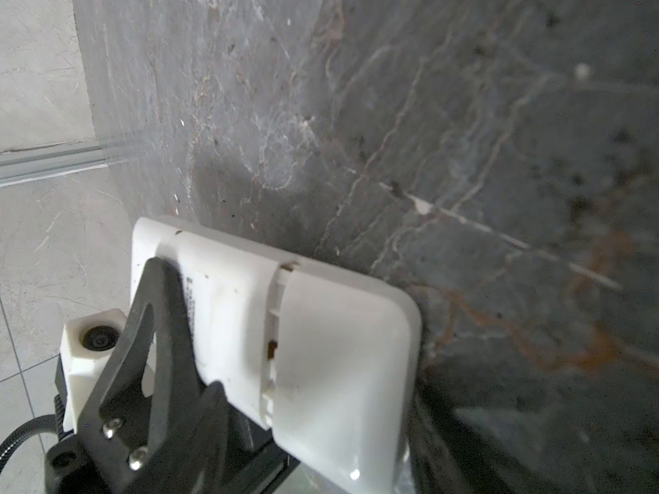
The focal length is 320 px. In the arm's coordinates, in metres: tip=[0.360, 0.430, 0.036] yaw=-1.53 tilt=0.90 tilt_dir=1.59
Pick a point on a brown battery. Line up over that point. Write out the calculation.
Brown battery: at (271, 349)
Spot straight below the gripper: (315, 397)
Offset right in the picture ≈ -0.015 m
Offset up in the picture ≈ 0.010 m
Picture right, in the arm's axes = (cos(yaw), sin(yaw)) = (cos(-1.53), sin(-1.53)) = (0.041, -0.999)
Picture up, in the arm's axes = (-sin(yaw), cos(yaw)) = (0.999, 0.041)
Move = offset right × picture right + offset up × picture up = -0.015 × (0.041, -0.999) + 0.010 × (0.999, 0.041) = (0.009, 0.015) m
Target = tip + move = (0.360, 0.430) + (0.009, 0.015) = (0.369, 0.445) m
Distance to move = √(0.009² + 0.015²) = 0.017 m
Already lined up (within 0.02 m)? 0.017 < 0.02, so yes
